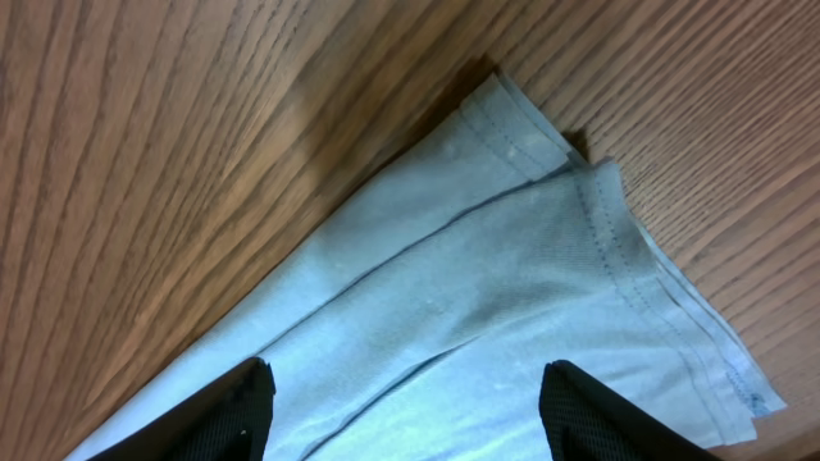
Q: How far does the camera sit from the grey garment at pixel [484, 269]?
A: Around 17.5 centimetres
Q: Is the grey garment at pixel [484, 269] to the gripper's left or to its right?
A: Right
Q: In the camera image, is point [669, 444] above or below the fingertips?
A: Below
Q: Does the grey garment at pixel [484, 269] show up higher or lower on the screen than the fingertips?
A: Higher
